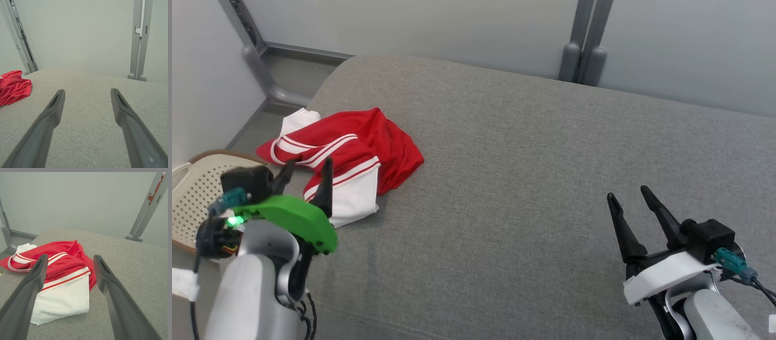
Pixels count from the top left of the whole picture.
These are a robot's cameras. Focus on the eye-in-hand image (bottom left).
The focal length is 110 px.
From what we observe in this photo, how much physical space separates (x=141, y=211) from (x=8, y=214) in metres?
0.963

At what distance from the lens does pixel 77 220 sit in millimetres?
791

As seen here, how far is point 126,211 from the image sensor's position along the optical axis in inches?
28.15

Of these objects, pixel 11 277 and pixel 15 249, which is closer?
pixel 11 277

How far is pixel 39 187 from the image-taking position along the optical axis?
2.231ft

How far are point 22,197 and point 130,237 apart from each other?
2.609ft

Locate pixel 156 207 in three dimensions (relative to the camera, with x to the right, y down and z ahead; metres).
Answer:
(0.404, -0.273, 0.679)

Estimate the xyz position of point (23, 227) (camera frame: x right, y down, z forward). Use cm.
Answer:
(-50.8, -23.9, 89.5)

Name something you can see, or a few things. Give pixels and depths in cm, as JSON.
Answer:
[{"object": "garment", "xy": [62, 270], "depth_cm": 23.1}]

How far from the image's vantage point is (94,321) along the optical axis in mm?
240

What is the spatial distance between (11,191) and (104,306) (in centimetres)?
90.9

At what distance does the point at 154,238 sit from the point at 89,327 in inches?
30.09

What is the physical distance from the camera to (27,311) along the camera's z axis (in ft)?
0.200

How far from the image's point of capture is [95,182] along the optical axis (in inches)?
24.95

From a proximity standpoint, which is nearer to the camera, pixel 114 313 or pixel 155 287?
pixel 114 313

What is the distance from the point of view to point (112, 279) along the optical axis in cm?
8.1

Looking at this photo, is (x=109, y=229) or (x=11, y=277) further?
(x=109, y=229)

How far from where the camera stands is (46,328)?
8.49 inches
